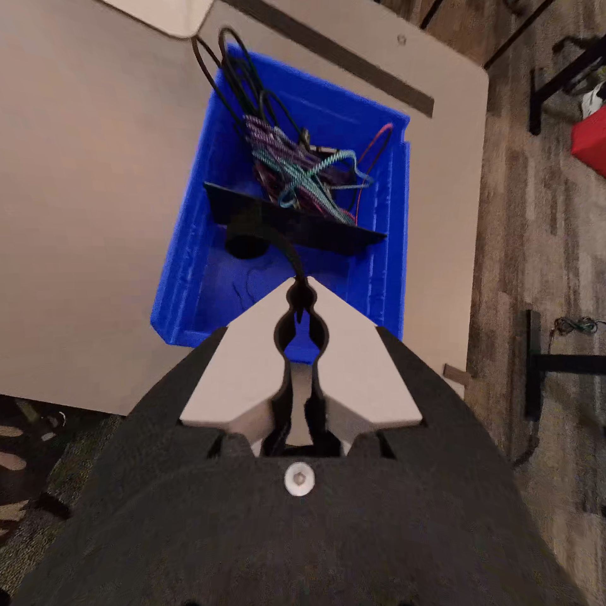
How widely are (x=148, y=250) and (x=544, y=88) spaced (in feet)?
8.571

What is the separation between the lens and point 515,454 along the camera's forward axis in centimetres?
123.2

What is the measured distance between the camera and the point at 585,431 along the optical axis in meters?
1.388

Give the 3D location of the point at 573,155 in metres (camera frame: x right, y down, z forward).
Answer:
(1.904, -1.035, 1.787)

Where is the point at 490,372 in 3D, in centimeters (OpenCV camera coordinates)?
(93.3, 34.7, 126.8)

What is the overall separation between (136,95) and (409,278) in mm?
434

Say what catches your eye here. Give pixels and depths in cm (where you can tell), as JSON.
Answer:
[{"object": "blue bin", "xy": [183, 288], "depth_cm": 23.7}, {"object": "black strap", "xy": [262, 229], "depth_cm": 14.4}, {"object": "usb-c cables", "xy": [295, 164]}]

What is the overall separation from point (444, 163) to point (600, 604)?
2212mm

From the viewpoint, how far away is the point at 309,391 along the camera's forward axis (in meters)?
0.310

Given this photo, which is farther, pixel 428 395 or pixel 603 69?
pixel 603 69

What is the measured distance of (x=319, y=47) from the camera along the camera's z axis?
16.28 inches

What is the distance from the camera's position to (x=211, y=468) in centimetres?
5.1

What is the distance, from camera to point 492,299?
1.356 meters

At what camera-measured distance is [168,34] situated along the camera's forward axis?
1.119ft

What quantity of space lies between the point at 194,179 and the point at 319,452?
0.995 ft

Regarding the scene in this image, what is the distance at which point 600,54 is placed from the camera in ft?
4.754

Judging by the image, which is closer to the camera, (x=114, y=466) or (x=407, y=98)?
(x=114, y=466)

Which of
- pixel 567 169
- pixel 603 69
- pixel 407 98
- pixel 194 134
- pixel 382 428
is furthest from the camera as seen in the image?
pixel 603 69
